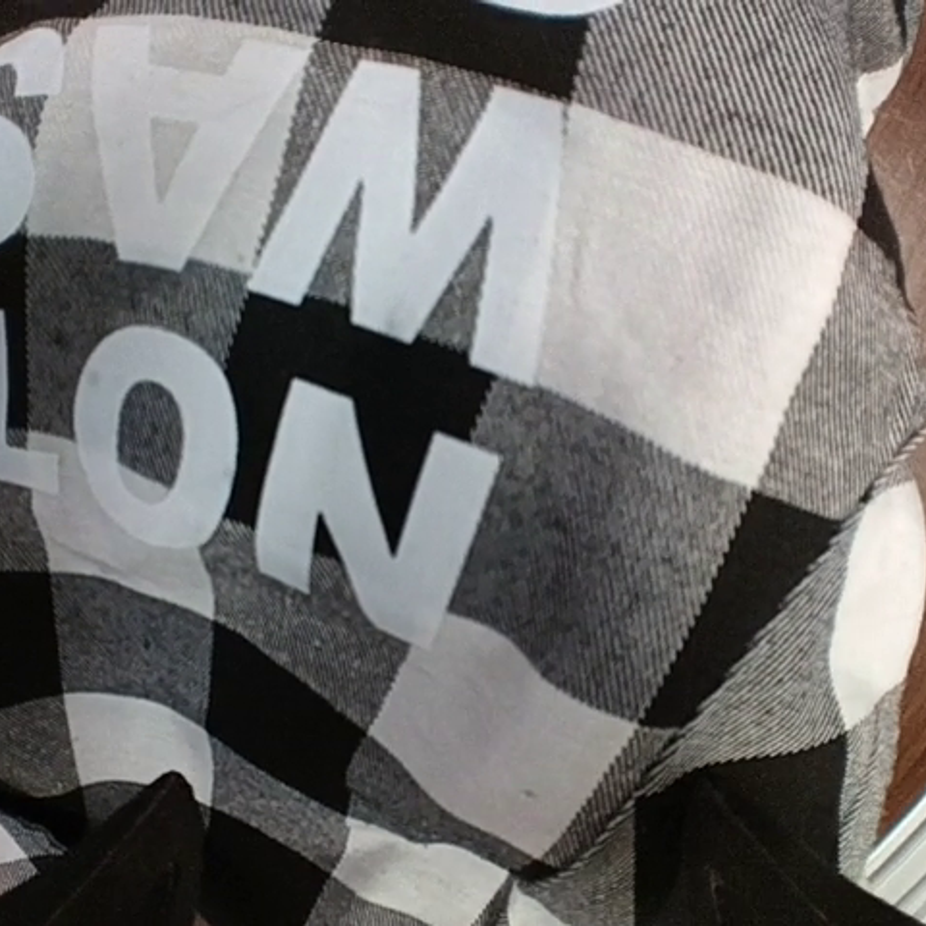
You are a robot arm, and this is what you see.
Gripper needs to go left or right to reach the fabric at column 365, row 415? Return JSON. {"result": "left"}
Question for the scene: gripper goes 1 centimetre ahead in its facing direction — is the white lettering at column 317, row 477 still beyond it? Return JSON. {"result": true}
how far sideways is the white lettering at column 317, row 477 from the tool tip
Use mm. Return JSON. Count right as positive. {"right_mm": -18}
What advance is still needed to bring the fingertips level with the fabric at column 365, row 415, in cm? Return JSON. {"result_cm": 2.1}
